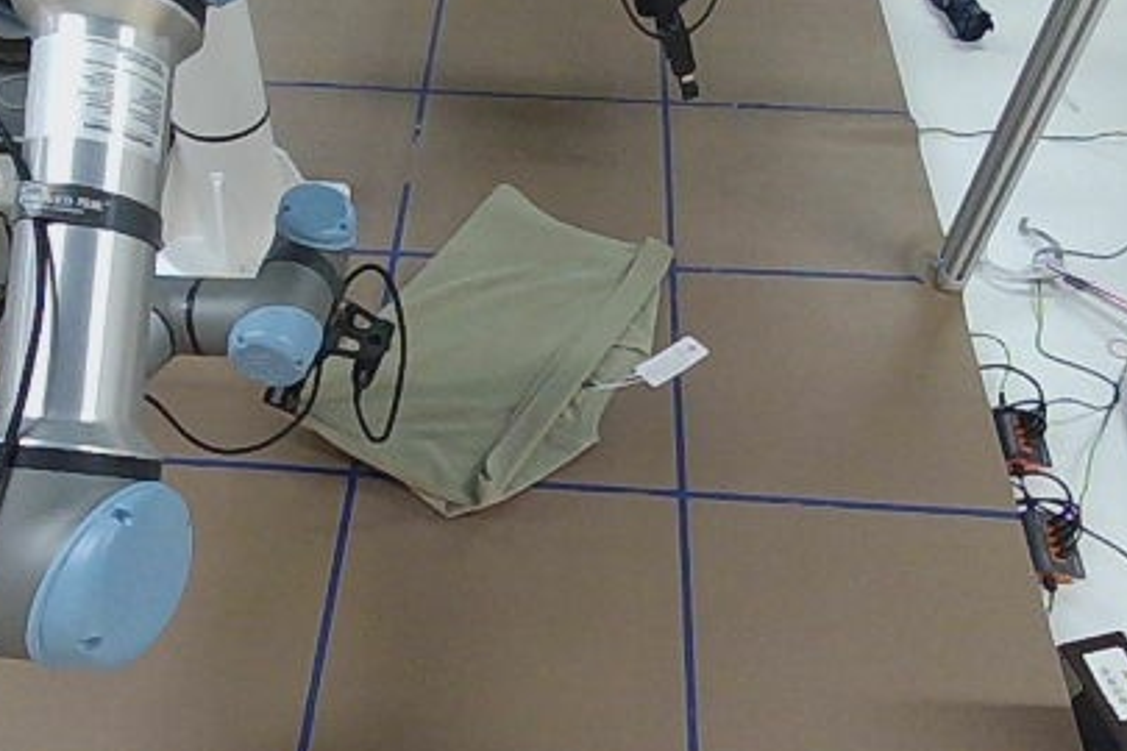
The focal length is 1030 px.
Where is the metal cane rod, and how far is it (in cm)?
(1056, 265), 162.2 cm
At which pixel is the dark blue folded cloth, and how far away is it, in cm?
(961, 9), 198.2 cm
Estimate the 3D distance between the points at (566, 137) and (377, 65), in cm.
37.7
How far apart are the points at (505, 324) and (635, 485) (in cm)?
30.4
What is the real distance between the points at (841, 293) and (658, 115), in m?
0.469
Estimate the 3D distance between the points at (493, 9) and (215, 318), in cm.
120.2
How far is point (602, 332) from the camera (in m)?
1.375
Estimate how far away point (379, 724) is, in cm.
106.4
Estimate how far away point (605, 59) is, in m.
1.768
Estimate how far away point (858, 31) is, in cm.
181.9
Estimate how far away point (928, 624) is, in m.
1.128
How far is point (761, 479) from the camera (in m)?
1.247
